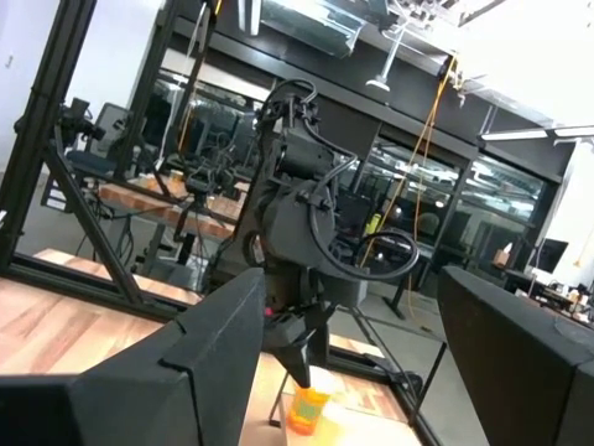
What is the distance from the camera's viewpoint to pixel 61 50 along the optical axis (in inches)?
26.28

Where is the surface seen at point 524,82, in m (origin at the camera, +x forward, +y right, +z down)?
(3.977, 2.383, -1.475)

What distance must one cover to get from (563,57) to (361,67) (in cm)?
196.4

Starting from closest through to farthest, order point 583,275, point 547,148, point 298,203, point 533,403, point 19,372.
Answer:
point 533,403, point 298,203, point 19,372, point 583,275, point 547,148

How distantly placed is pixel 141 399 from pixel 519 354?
61 millimetres

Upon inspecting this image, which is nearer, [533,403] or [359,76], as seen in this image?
[533,403]

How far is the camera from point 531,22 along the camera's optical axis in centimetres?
311.2

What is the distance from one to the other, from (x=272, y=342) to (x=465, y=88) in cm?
485.1

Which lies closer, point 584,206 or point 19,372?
point 19,372

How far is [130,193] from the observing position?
1.80m

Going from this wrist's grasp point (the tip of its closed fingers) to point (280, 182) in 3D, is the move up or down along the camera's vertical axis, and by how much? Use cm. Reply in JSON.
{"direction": "up", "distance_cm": 6.1}

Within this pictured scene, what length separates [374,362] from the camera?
2.785 feet

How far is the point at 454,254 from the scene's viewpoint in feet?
15.13

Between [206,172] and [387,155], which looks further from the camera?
[387,155]

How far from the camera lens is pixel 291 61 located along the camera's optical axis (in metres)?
4.28

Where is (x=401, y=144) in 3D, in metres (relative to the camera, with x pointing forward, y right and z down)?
(4.503, 1.209, -0.906)

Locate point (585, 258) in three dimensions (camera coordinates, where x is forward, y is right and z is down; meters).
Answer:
(4.037, 3.116, 0.380)

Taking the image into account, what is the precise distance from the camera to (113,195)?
1747mm

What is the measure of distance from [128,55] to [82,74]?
455 millimetres

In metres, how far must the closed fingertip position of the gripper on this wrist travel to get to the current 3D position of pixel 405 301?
4.82

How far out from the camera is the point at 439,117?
14.774 ft

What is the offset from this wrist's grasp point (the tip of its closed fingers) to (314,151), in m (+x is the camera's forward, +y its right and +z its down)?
(0.335, 0.002, -0.098)

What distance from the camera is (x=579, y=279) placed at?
4009 mm

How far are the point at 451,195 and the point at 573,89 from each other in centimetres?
160.0

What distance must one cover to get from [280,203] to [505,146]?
498.0 centimetres

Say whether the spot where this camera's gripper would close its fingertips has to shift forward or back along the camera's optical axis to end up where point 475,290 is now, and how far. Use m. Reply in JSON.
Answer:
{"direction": "back", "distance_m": 0.023}

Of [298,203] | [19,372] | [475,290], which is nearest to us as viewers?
[475,290]
